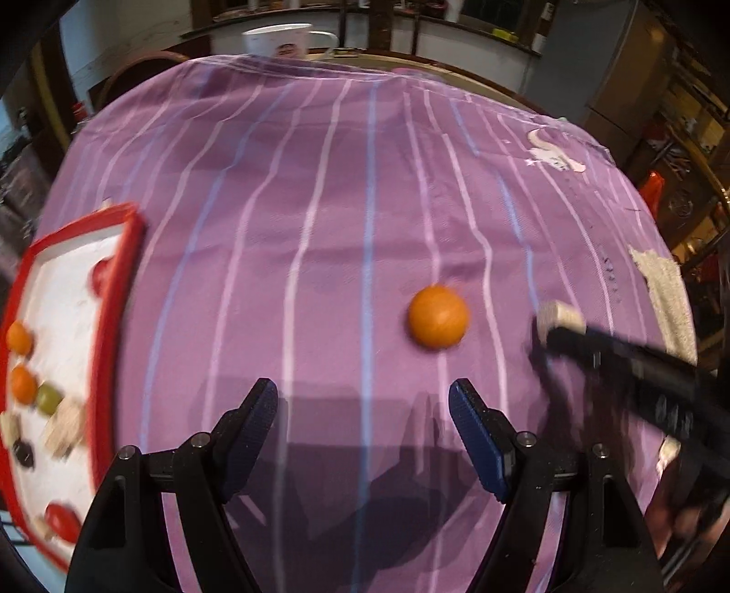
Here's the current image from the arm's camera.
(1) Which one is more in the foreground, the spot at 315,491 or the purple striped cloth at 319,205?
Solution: The spot at 315,491.
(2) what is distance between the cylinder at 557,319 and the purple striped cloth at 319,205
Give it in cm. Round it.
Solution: 18 centimeters.
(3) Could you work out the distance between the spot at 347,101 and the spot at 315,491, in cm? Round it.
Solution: 38 centimeters.
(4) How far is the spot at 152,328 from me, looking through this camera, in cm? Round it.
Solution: 14 centimeters.
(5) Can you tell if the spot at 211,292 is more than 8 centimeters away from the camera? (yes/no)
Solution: Yes.
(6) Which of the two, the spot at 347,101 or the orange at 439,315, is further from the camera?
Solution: The spot at 347,101.
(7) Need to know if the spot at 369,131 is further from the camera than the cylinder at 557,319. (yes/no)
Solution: Yes.
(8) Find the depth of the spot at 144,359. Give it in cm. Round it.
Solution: 13 centimeters.
